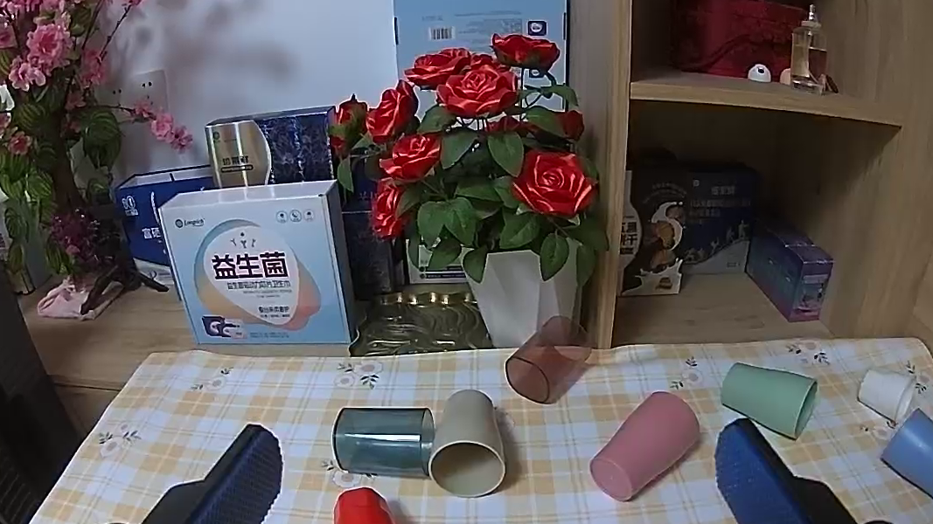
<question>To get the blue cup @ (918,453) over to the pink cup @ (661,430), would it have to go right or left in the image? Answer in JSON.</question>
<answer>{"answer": "left"}</answer>
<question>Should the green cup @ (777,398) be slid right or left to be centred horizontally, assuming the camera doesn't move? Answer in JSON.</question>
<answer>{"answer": "left"}</answer>
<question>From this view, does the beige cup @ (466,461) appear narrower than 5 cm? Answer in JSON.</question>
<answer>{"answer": false}</answer>
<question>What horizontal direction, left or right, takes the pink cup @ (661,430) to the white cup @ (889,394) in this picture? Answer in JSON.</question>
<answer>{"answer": "right"}</answer>
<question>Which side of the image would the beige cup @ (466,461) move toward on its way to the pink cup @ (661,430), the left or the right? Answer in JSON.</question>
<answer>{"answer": "right"}</answer>
